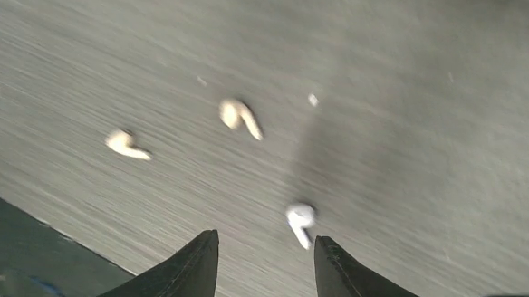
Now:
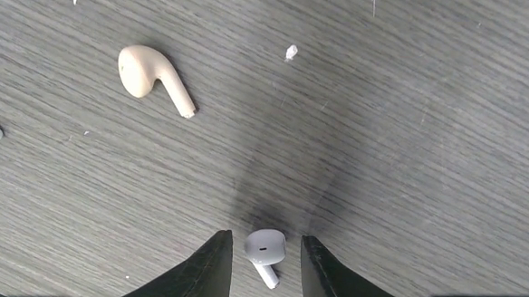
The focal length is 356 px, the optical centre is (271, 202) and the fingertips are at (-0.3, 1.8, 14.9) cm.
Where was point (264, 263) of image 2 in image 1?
[299, 227]
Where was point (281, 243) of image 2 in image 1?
[311, 213]
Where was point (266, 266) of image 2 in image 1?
[301, 230]
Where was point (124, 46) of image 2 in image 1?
[224, 102]
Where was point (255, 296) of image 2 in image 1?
[294, 257]
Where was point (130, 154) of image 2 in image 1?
[223, 163]
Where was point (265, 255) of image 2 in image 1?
[301, 219]
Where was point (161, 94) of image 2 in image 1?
[244, 128]
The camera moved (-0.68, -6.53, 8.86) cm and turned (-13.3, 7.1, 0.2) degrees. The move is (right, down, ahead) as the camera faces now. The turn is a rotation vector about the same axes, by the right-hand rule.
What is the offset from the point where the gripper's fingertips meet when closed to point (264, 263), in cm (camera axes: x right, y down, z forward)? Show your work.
Match in image 1: (299, 227)
Lens distortion: small
Corrected for the turn = (299, 227) rotated by (13.3, -7.1, -0.2) degrees = (255, 144)
Shift in y = 144 - 263 = -119 px
Pixels from centre = 144 - 202 = -58 px
Depth = (focal length · move down - pixels from centre · move ahead) / shift = (356 · (-6.53) - (-58) · 8.86) / (-119) = (-2324.68 - (-513.88)) / (-119) = -1810.8 / (-119) = 15.2 cm
Right of the camera = (x - centre x) · depth / focal length = (264 - 271) · 15.2 / 356 = -0.3 cm
Down from the camera = (y - centre y) · depth / focal length = (263 - 202) · 15.2 / 356 = 2.6 cm
Offset = (right, down, depth) - fingertips = (-0.3, 2.6, 15.2) - (-0.3, 1.8, 14.9) = (0.0, 0.8, 0.3) cm
Would the fingertips close on that exact spot? yes
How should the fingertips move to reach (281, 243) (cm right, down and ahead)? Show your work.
Match in image 1: (311, 213)
Lens distortion: small
Corrected for the turn = (311, 213) rotated by (13.3, -7.1, -0.2) degrees = (267, 129)
Shift in y = 129 - 243 = -114 px
Pixels from centre = 129 - 202 = -73 px
Depth = (focal length · move down - pixels from centre · move ahead) / shift = (356 · (-6.53) - (-73) · 8.86) / (-114) = (-2324.68 - (-646.78)) / (-114) = -1677.9 / (-114) = 14.7 cm
Right of the camera = (x - centre x) · depth / focal length = (281 - 271) · 14.7 / 356 = 0.4 cm
Down from the camera = (y - centre y) · depth / focal length = (243 - 202) · 14.7 / 356 = 1.7 cm
Offset = (right, down, depth) - fingertips = (0.4, 1.7, 14.7) - (-0.3, 1.8, 14.9) = (0.7, -0.1, -0.2) cm
Would the fingertips close on that exact spot? yes
